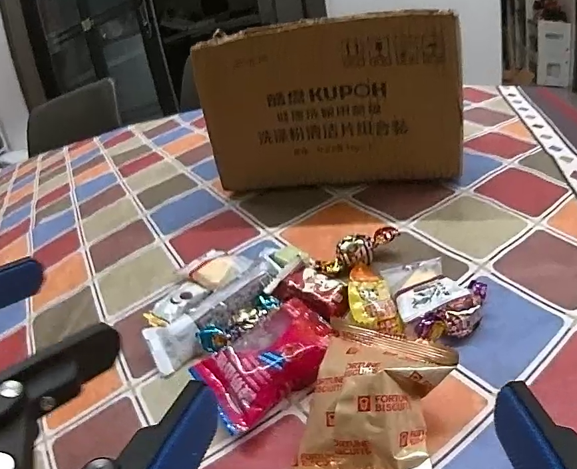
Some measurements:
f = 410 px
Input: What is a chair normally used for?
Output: A chair is normally used for sitting on.
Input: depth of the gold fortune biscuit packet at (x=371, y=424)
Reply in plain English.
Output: Measured from the camera, the gold fortune biscuit packet at (x=371, y=424) is 14.9 cm away.
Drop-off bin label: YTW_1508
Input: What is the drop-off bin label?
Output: The drop-off bin label is YTW_1508.
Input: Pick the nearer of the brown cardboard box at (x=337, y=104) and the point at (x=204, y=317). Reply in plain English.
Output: The nearer to the camera, of the brown cardboard box at (x=337, y=104) and the point at (x=204, y=317), is the point at (x=204, y=317).
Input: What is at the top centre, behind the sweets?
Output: It is a brown cardboard box with printed writing on it.
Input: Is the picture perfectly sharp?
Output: No, the picture looks somewhat soft and grainy.
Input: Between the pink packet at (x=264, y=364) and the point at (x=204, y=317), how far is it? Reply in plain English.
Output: The pink packet at (x=264, y=364) lies at a distance from the point at (x=204, y=317) of about 6.8 cm.
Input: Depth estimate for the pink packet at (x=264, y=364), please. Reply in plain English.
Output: Measured from the camera, the pink packet at (x=264, y=364) is 19.7 cm away.
